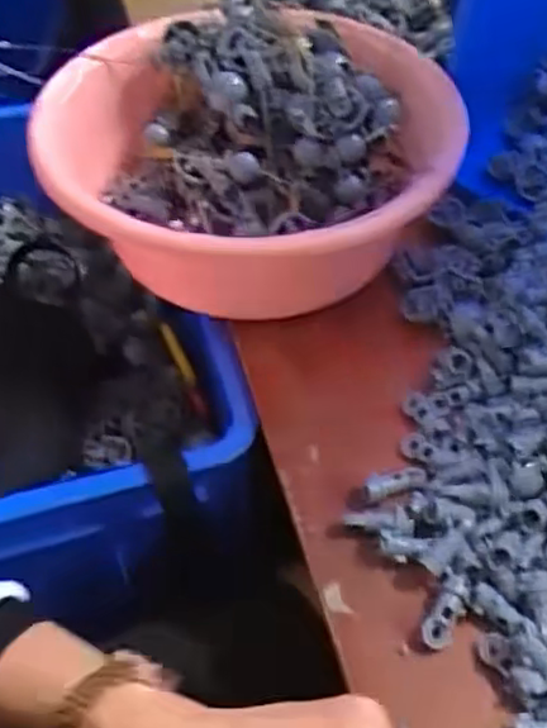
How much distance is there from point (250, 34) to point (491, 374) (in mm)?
381

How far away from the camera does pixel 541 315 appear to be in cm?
57.5

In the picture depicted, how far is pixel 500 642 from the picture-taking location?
458mm

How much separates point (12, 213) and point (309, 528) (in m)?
0.625

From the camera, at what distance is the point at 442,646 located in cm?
46.1

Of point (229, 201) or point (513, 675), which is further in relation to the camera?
point (229, 201)

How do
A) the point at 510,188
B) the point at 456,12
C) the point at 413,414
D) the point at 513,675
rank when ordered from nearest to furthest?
the point at 513,675 → the point at 413,414 → the point at 510,188 → the point at 456,12

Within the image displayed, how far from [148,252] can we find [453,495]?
0.883ft

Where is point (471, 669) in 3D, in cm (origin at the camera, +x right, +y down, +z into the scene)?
(11.4, 17.5, 45.7)

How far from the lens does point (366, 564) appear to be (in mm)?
505

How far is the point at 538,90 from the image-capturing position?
2.631 ft

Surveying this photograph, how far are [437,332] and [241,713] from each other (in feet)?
1.220

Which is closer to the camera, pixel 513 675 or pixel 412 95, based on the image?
pixel 513 675

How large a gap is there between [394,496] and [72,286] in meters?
0.501

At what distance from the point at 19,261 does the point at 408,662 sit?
0.668 m

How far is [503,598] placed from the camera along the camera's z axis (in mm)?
468

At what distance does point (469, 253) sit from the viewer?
0.681 meters

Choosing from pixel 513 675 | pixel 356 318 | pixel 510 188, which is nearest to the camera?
pixel 513 675

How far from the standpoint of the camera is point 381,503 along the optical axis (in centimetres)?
52.9

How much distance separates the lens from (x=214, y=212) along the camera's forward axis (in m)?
0.691

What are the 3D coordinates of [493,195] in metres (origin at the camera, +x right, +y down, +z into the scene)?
(0.204, -0.156, 0.733)

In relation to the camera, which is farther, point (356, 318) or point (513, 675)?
point (356, 318)

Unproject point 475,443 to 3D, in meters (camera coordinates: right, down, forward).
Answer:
(0.140, 0.055, 0.548)
